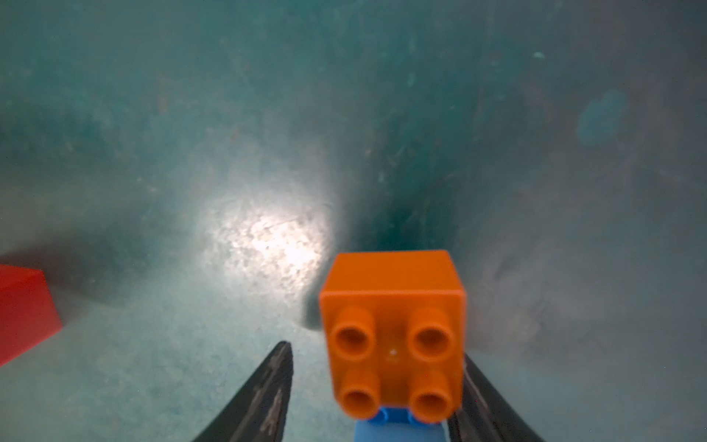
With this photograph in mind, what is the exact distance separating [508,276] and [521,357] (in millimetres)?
36

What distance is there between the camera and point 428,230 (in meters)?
0.091

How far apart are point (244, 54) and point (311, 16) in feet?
0.083

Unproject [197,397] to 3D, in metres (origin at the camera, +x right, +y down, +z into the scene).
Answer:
(-0.085, 0.091, 0.134)

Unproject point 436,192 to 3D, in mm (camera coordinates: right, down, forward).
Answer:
(29, -8, 87)

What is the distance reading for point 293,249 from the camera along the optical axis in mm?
101

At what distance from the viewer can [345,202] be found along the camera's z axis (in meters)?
0.093

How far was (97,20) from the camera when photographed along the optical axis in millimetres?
86

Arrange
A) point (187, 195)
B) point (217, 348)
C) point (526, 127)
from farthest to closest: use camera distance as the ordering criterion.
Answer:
point (217, 348)
point (187, 195)
point (526, 127)

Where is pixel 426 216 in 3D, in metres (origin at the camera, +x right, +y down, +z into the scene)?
(0.026, -0.001, 0.090)

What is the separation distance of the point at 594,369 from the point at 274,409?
0.412 ft

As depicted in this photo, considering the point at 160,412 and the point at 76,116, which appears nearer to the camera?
the point at 76,116

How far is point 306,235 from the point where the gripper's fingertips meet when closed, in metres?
0.049

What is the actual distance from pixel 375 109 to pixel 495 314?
0.281ft

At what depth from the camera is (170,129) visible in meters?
0.093

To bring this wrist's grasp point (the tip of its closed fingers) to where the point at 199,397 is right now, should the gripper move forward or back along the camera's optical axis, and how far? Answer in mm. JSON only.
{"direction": "forward", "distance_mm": 39}

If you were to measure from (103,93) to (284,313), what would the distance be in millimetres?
106

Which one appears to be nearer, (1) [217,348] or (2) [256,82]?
(2) [256,82]

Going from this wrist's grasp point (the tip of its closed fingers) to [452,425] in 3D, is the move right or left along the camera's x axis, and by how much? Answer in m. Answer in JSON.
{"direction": "right", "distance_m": 0.033}

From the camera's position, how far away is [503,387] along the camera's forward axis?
0.107 metres

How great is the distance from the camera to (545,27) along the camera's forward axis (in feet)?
0.232

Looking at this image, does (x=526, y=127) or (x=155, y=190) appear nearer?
(x=526, y=127)

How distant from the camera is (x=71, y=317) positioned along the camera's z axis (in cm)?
12.9

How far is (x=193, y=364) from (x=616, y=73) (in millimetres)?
201

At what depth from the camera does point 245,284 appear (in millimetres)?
109

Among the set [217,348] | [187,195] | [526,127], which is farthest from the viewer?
[217,348]

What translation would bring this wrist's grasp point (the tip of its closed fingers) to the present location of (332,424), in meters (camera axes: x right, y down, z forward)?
(-0.013, 0.048, 0.031)
